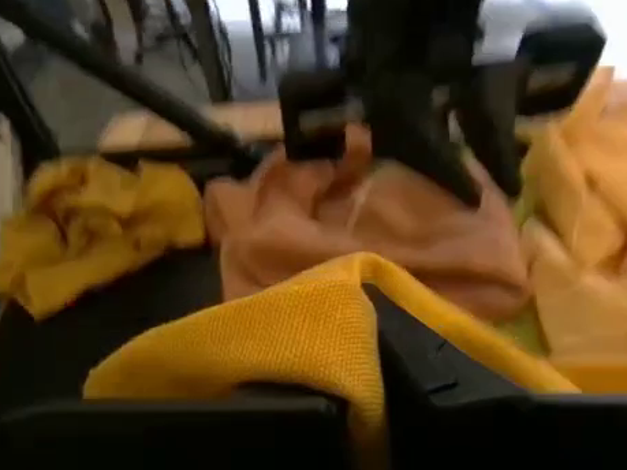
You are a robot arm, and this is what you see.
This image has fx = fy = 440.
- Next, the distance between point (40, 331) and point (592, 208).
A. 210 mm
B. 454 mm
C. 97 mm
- B
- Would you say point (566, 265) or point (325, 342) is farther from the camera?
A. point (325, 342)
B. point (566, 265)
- B
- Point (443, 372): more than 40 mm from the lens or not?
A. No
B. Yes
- B
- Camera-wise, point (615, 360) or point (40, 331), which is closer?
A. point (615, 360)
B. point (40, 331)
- A
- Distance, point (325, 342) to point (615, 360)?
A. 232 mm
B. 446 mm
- A
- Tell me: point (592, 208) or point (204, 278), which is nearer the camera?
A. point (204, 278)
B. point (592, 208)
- B
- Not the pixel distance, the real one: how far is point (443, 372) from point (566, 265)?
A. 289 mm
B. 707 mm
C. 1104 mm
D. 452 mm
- A
